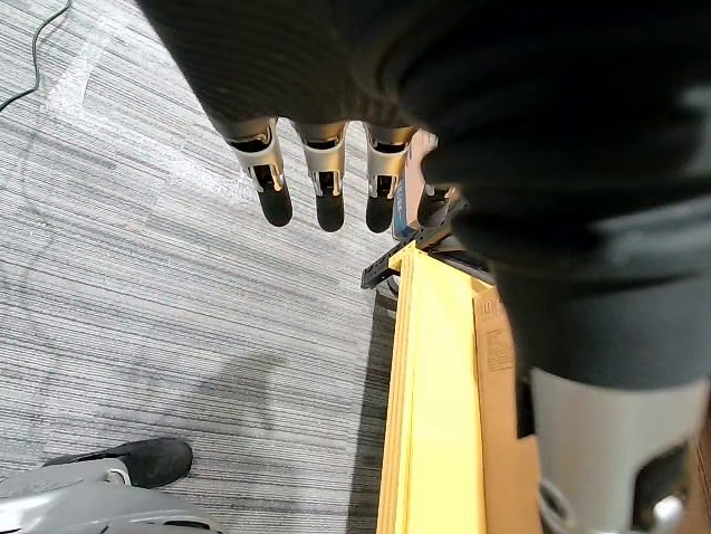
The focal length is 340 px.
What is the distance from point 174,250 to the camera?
0.64 meters

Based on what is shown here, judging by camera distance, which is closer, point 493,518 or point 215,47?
point 215,47

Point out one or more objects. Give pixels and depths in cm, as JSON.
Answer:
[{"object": "grey carpet", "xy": [165, 278], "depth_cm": 61.4}]

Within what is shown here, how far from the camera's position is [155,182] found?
0.67 meters

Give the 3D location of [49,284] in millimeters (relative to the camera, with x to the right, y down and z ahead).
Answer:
(-461, 27, 526)

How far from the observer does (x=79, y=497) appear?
0.650ft

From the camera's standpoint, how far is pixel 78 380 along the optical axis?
501mm

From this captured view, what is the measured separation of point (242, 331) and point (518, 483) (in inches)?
20.01

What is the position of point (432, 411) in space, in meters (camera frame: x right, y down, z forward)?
(0.119, 0.222, 0.512)

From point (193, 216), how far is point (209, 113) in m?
0.66

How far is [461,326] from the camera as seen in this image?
23.91 inches

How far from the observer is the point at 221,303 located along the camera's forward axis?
0.64 meters

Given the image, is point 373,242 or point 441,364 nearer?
point 441,364

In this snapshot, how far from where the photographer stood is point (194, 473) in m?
0.54

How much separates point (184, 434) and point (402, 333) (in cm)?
39.1

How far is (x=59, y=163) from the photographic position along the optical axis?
0.59 meters

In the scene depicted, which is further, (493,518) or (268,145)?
(493,518)

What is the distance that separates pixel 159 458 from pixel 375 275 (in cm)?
50.5
